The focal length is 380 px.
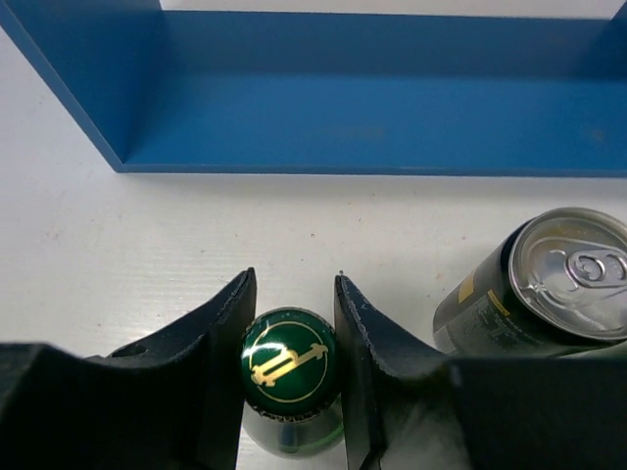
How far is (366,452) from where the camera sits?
0.237 feet

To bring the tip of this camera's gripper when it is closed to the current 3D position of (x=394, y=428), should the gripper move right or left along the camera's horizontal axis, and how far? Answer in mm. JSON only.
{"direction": "right", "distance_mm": 18}

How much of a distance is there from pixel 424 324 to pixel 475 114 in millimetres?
207

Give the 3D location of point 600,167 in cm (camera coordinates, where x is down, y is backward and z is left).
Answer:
(-6.1, -33.4, -25.4)

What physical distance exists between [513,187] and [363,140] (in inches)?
5.43

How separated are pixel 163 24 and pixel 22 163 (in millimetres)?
196

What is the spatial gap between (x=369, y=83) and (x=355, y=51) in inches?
1.82

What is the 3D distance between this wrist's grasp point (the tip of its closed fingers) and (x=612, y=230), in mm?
127

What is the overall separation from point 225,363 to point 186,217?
24.0 centimetres

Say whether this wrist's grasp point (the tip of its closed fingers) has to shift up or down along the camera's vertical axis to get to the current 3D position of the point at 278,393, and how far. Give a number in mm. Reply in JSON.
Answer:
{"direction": "down", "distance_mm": 21}

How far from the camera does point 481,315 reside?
0.589ft

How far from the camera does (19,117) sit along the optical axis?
0.357 m

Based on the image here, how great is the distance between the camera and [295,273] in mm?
297

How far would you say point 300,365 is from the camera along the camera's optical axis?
0.097 m

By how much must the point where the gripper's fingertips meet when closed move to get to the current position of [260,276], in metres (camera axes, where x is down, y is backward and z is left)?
(0.012, -0.146, 0.034)

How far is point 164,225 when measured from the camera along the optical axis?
0.312 metres

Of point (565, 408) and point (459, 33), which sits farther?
point (459, 33)

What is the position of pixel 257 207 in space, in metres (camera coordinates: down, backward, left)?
(-0.025, -0.321, 0.046)

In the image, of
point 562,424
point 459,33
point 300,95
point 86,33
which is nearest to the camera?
point 562,424

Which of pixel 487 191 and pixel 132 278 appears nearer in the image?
pixel 132 278

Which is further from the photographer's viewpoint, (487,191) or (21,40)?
(487,191)

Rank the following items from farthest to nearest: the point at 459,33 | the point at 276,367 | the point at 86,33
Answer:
the point at 459,33 > the point at 86,33 > the point at 276,367

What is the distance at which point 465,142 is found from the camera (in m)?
0.342

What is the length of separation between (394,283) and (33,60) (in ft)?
0.905

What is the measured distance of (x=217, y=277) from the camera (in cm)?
29.4

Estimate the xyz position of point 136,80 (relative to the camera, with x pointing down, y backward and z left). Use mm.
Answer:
(-142, -345, 159)

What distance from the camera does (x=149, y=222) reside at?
1.027 feet
